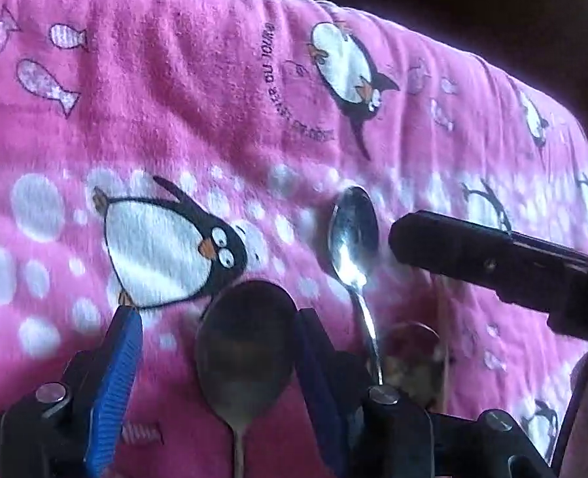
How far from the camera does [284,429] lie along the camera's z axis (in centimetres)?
13.6

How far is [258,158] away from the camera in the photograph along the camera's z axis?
15.7 centimetres

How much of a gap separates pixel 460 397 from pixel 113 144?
0.635ft

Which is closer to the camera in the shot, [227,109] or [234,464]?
[234,464]

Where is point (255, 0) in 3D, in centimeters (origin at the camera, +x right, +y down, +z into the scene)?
(-1.2, -9.7, 14.4)

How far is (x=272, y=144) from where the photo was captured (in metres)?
0.158

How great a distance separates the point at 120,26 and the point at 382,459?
14.7cm

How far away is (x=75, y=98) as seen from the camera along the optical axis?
11.6 centimetres

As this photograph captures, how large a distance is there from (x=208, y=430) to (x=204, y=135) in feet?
0.350

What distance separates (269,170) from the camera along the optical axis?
0.161 metres

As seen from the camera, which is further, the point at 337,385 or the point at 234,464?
the point at 234,464

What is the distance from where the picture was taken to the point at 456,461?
7.2 cm

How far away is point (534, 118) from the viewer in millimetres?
266

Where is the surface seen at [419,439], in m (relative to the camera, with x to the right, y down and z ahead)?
(0.026, 0.039, 0.070)

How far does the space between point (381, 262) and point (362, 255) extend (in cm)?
1.2

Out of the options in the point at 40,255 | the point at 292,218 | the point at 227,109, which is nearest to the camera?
the point at 40,255

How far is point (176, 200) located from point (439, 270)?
0.100 meters

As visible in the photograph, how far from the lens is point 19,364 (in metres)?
0.101

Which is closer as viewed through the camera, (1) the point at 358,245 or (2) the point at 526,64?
(1) the point at 358,245

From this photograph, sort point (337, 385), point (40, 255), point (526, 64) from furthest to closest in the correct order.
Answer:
point (526, 64), point (40, 255), point (337, 385)

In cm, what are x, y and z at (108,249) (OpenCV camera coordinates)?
(-6.3, 0.4, 12.8)

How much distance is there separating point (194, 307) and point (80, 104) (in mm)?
82

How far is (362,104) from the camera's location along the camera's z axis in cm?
17.7
